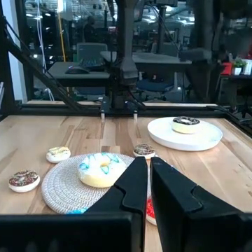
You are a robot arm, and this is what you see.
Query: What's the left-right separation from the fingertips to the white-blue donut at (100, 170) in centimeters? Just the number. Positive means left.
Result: +5.8
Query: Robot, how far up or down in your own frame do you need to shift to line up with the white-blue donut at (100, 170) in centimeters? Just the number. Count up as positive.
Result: -14.4
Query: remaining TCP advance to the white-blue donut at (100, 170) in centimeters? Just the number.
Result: 23.2
